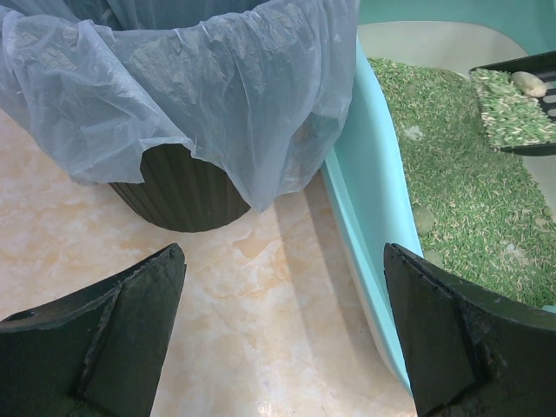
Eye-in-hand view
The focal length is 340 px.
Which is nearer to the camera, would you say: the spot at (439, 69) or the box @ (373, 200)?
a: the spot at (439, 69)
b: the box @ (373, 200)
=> b
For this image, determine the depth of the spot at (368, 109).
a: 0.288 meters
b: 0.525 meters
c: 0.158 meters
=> a
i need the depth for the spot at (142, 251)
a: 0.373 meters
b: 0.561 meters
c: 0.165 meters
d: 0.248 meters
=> a
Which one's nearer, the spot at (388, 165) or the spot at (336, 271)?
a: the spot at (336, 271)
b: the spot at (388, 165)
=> b
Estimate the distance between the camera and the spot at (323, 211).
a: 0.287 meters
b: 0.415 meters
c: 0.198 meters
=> b
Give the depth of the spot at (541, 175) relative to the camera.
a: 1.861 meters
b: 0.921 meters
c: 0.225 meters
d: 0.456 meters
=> d
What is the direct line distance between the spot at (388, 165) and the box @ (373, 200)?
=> 0.032 meters
